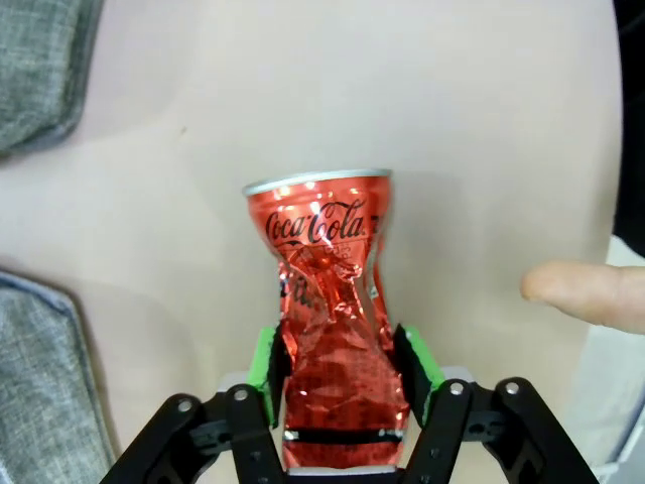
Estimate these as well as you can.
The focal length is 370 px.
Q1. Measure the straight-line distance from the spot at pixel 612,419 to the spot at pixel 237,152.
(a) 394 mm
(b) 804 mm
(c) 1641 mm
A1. (c) 1641 mm

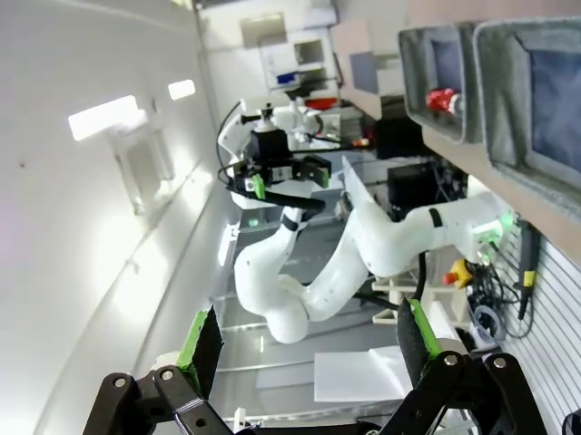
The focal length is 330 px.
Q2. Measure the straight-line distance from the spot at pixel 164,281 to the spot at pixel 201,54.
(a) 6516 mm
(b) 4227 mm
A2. (b) 4227 mm

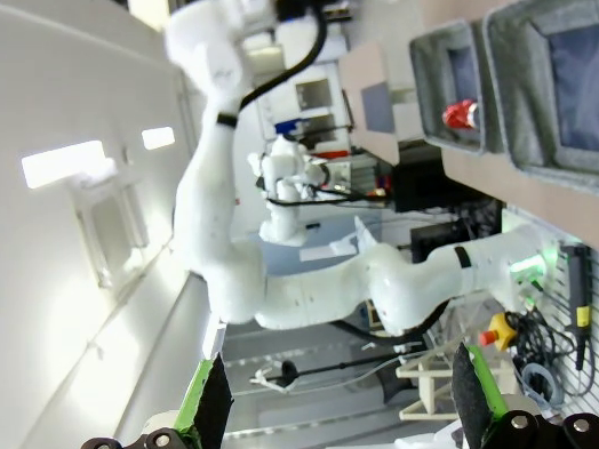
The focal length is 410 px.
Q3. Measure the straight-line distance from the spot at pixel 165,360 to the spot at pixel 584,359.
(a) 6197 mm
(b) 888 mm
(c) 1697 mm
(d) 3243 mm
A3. (d) 3243 mm

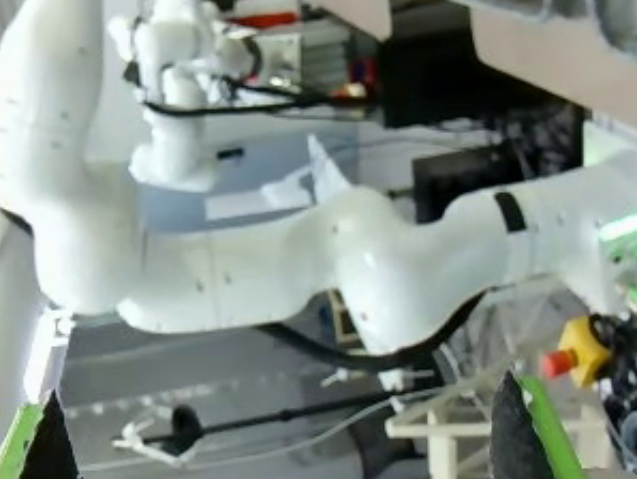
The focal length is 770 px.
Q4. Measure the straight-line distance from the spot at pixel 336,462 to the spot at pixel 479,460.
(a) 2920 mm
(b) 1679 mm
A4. (b) 1679 mm

